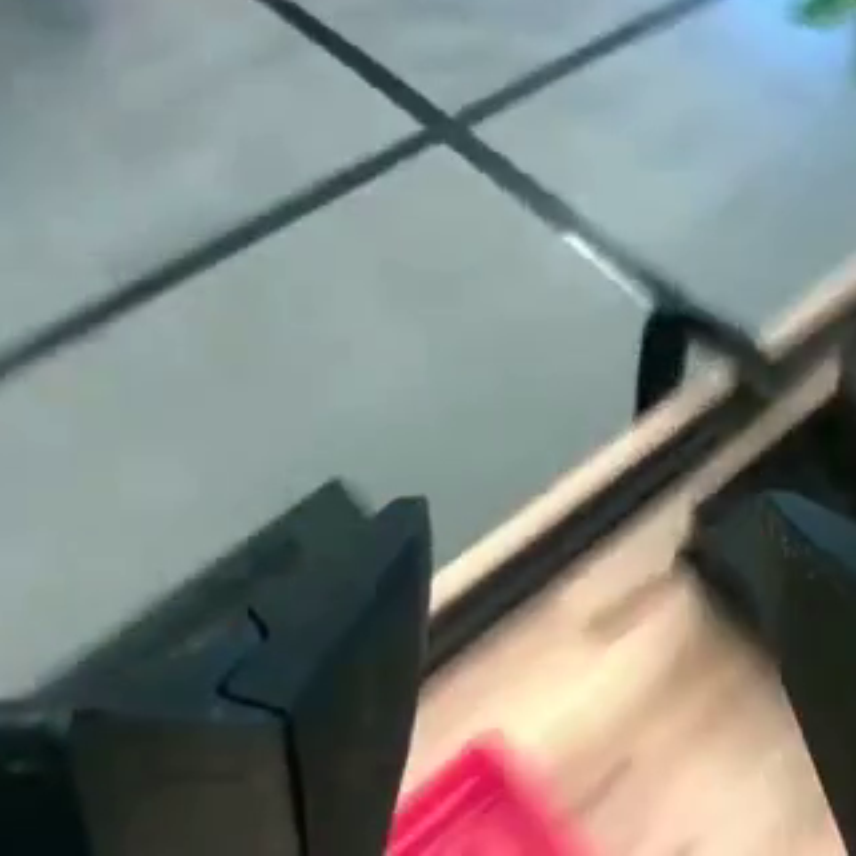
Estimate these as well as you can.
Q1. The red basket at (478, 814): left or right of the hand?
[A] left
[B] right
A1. A

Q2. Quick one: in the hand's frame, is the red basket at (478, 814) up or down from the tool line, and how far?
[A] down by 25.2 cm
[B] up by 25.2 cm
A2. A

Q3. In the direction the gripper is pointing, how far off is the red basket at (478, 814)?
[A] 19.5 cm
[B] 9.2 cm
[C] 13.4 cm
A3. A

